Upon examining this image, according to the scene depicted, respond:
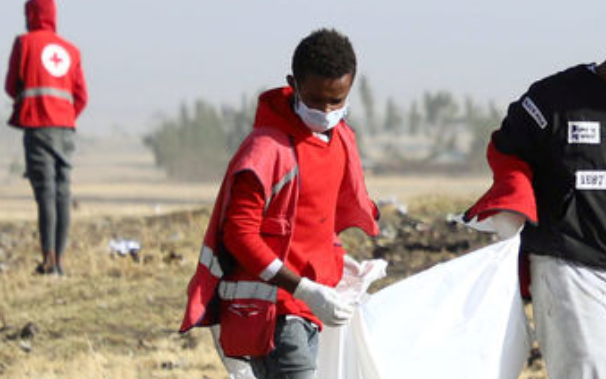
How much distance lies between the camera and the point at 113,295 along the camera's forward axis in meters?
24.8

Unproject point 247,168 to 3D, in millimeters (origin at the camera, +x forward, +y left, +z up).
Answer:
(9574, 158, 59)

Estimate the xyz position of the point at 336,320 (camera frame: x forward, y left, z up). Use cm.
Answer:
(986, -10, -39)

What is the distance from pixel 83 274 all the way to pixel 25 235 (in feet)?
21.0

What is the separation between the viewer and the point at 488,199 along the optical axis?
10640 mm

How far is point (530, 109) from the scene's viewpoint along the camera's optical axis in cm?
1062

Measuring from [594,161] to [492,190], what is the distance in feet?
1.16

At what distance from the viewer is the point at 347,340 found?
1056 centimetres

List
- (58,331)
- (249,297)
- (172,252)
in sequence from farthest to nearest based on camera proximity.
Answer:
1. (172,252)
2. (58,331)
3. (249,297)

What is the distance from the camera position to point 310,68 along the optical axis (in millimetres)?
9702

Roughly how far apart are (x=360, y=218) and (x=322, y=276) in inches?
18.9

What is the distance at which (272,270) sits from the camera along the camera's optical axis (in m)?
9.60

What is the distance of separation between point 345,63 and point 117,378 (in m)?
10.2

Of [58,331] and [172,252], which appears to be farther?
[172,252]

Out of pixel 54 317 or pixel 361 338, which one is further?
pixel 54 317

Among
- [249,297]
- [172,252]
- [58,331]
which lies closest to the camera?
[249,297]

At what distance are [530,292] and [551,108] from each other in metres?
0.83

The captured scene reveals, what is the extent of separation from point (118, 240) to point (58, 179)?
4519mm

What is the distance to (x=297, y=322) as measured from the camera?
9965mm

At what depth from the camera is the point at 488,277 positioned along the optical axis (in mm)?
11102

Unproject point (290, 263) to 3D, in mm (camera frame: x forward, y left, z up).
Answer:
(9978, 37, -221)

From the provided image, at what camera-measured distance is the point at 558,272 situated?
35.0ft

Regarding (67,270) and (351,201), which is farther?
(67,270)
